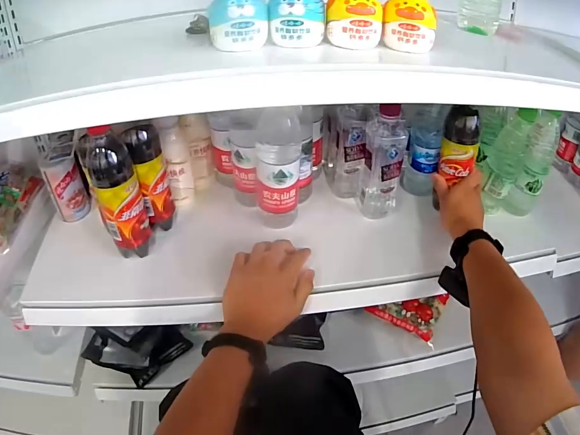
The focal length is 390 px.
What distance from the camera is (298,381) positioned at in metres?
0.525

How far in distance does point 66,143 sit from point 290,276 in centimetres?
43.5

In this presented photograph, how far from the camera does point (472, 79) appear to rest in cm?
34.5

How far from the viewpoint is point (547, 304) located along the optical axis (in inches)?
34.21

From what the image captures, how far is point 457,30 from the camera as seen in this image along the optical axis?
487mm

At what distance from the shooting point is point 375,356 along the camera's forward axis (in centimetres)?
74.9

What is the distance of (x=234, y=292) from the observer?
0.483 metres

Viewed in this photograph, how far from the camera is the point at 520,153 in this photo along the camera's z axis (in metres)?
0.564

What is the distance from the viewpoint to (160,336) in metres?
0.779

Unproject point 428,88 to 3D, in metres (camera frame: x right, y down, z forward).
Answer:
(0.136, -0.124, 0.343)

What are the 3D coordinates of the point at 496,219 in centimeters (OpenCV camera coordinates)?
(38.4, 0.5, 64.6)

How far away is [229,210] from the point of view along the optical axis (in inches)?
25.08

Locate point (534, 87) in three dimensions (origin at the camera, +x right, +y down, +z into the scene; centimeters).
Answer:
(26.9, -13.9, 34.3)
